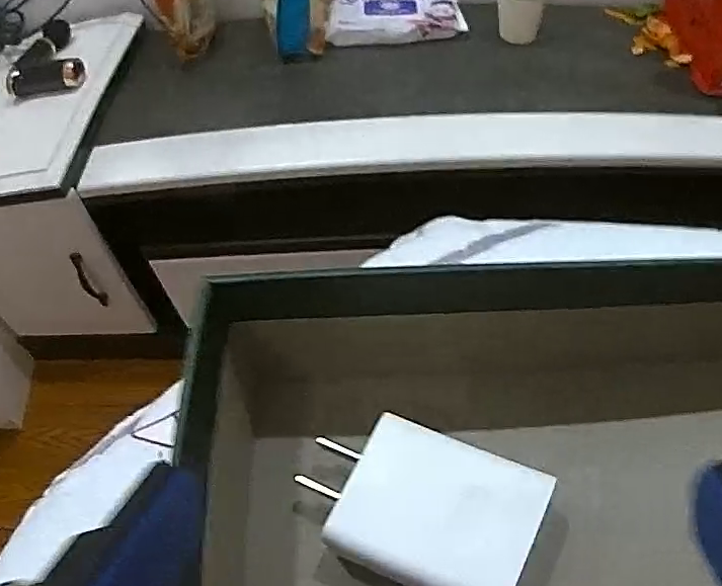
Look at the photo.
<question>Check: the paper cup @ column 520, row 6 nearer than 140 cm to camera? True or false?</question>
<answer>True</answer>
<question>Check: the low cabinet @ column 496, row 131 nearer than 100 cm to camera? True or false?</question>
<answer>True</answer>
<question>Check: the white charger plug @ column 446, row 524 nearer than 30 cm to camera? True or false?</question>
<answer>True</answer>
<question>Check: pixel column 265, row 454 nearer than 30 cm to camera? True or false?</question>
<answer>True</answer>
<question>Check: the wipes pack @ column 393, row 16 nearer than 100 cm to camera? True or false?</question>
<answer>True</answer>
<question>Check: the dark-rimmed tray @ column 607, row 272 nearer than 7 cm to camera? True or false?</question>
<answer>False</answer>
